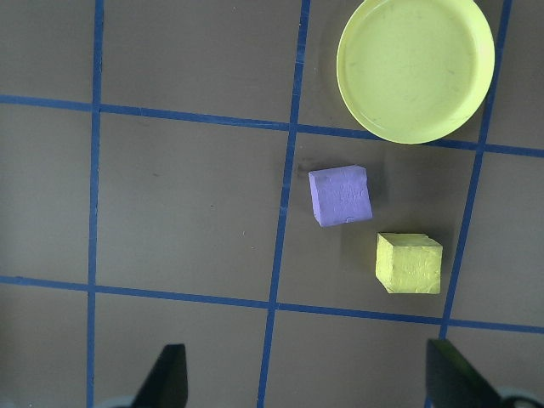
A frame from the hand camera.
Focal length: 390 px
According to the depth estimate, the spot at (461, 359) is 0.127 m from the camera.
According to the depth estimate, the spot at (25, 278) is 0.531 m from the camera.
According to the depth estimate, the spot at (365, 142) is 0.496 m from the camera.
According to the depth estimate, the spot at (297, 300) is 0.538 m from the camera.
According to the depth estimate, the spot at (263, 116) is 0.489 m from the camera.
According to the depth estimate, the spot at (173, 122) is 0.490 m from the camera.
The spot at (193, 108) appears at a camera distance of 0.487 m.
